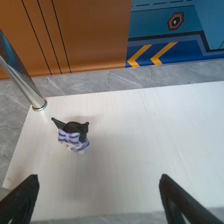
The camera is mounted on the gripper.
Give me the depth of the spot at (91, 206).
It's about 15.7 centimetres away.
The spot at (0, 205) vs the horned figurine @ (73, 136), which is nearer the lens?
The spot at (0, 205) is nearer the lens.
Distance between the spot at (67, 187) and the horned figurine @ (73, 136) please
7.0 centimetres or so.
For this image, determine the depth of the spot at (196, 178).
Approximately 18.2 centimetres.
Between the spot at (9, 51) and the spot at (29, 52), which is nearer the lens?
The spot at (9, 51), it seems.
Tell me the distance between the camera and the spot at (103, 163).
Depth: 18.7 centimetres.
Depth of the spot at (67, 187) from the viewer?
Close to 16.7 centimetres.
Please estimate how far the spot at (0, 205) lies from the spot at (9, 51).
They're about 18.8 centimetres apart.
